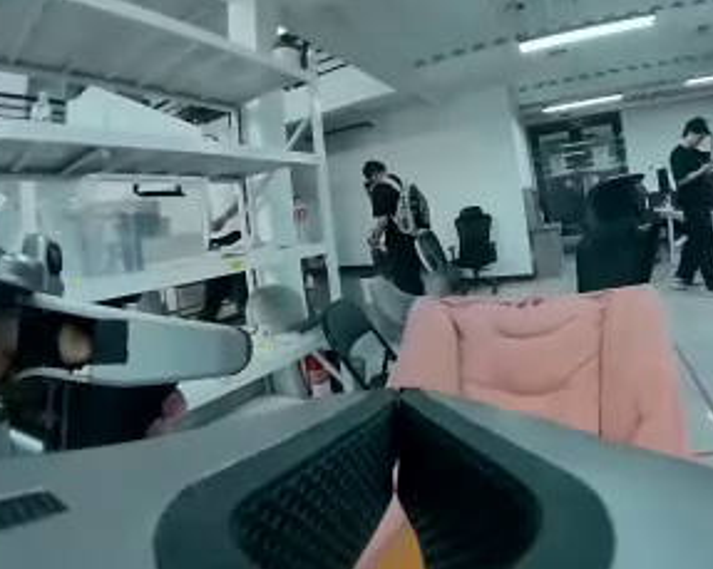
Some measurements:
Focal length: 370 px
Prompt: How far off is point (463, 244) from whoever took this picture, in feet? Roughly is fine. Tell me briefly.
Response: About 16 ft from the camera.

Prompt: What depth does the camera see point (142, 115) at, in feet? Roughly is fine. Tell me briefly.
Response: About 13 ft from the camera.

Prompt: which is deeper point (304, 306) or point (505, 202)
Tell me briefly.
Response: Point (505, 202) lies farther out.

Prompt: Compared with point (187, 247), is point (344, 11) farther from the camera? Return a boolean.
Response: True

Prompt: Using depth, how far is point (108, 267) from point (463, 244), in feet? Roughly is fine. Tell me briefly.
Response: Looks like 14 ft.

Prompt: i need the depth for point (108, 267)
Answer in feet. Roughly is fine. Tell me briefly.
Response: The camera is 3 ft from point (108, 267).

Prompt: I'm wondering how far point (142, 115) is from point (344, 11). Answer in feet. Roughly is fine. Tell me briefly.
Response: Roughly 10 ft in a straight line.

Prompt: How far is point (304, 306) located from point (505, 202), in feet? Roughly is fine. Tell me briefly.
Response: My estimate is 12 ft.

